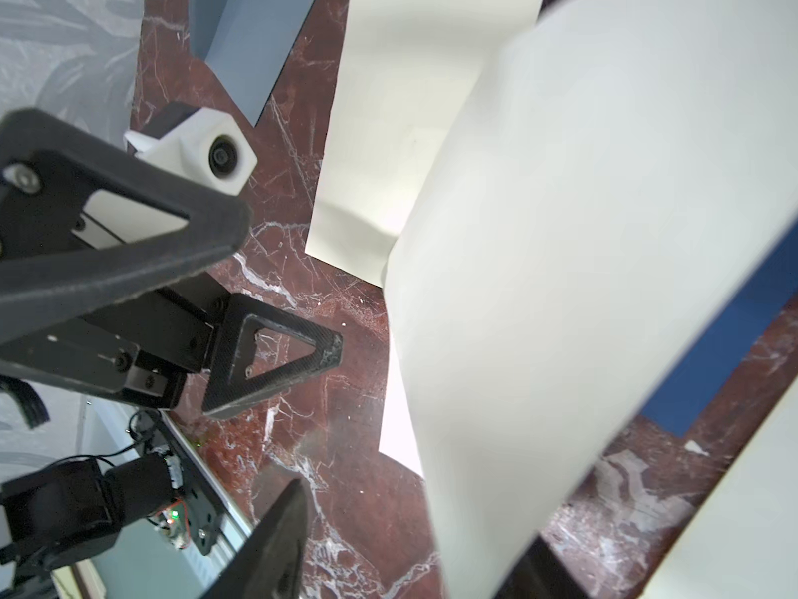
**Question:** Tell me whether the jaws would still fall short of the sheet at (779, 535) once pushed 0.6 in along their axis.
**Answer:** Yes.

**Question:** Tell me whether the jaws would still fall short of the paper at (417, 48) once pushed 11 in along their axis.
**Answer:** No.

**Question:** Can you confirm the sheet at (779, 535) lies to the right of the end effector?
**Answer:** Yes.

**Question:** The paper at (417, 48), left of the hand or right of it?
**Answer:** I'm going with right.

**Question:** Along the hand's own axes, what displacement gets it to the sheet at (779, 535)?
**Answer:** Go 6.6 in to the right, 2.4 in down and 1.1 in forward.

